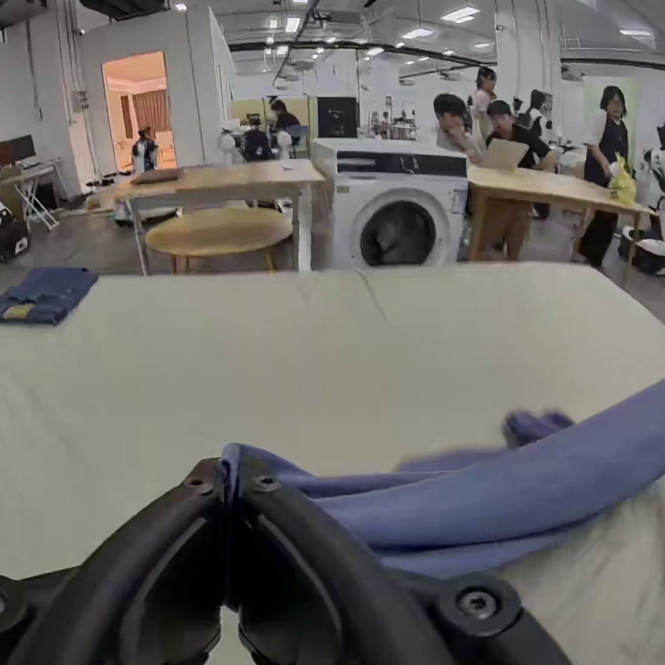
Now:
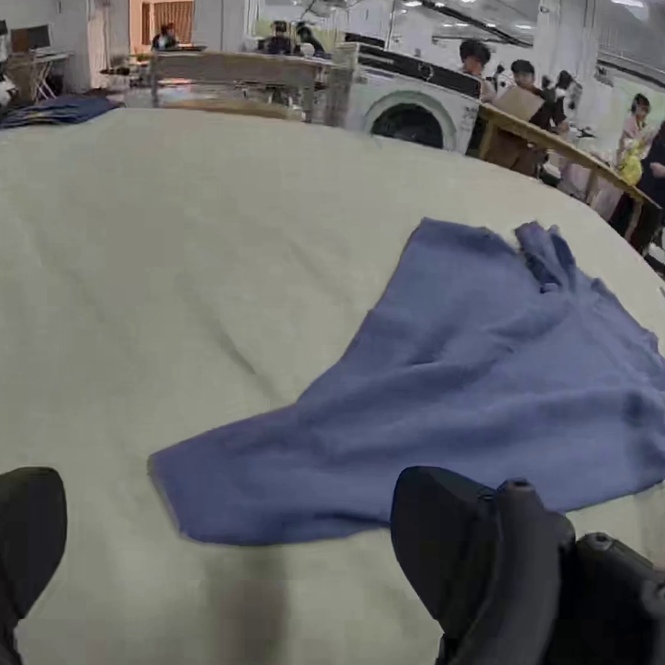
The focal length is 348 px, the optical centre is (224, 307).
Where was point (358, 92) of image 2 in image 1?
[342, 202]
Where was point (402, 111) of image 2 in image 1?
[389, 207]
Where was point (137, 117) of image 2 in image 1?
[119, 303]
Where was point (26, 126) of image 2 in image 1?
[10, 324]
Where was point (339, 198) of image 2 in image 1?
[329, 450]
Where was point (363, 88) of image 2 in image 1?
[347, 197]
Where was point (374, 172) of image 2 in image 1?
[368, 368]
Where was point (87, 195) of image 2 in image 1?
[81, 492]
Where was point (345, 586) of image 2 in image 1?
out of view
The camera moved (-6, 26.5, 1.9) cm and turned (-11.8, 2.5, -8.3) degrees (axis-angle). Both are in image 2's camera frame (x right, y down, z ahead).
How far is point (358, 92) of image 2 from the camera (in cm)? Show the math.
In image 1: (342, 202)
Lens distortion: too large to triangulate
Depth by eye ≈ 114.5 cm
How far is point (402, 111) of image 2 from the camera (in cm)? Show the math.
In image 1: (389, 207)
Lens distortion: too large to triangulate
Depth by eye ≈ 118.0 cm
